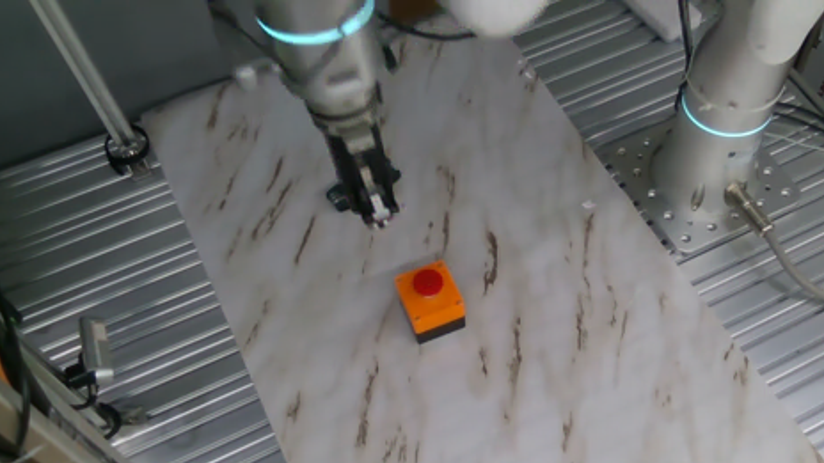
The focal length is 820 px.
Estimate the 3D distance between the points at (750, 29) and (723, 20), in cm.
4.8
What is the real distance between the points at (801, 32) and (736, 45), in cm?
7.5
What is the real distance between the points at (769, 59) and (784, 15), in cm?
7.6
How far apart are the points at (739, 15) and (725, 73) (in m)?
0.089
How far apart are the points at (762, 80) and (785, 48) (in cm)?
4.9
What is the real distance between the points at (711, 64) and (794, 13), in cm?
12.8
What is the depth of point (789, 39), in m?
0.954
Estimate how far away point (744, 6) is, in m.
0.912
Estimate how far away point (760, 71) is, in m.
0.992
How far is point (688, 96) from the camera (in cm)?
109.2
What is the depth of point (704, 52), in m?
1.023
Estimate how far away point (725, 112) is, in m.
1.058
